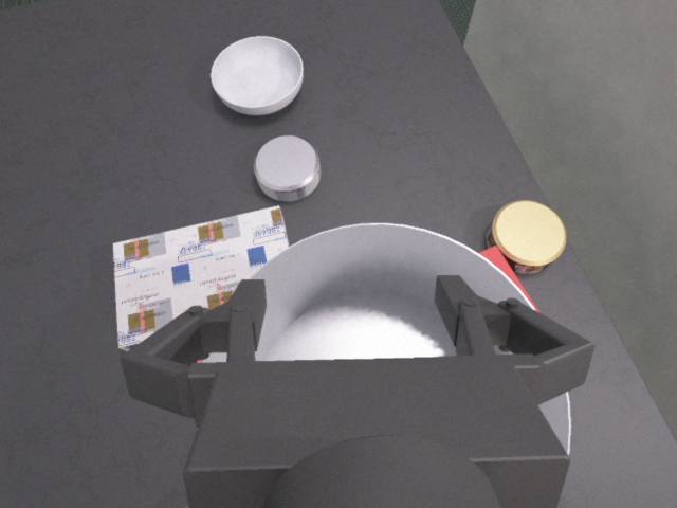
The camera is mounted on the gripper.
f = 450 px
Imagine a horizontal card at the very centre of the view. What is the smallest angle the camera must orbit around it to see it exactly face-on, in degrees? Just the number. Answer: 22
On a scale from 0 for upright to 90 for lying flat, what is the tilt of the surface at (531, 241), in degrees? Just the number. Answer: 90
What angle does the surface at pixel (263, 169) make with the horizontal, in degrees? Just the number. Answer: 2
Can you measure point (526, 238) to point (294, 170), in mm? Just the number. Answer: 290
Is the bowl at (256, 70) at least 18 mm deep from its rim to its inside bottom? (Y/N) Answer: Y.
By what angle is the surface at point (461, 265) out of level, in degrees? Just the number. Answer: 90
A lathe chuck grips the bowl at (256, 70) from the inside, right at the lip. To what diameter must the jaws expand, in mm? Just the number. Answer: 125
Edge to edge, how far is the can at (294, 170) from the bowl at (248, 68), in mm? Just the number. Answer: 47
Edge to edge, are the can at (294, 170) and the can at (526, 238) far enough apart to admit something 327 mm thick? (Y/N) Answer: N.
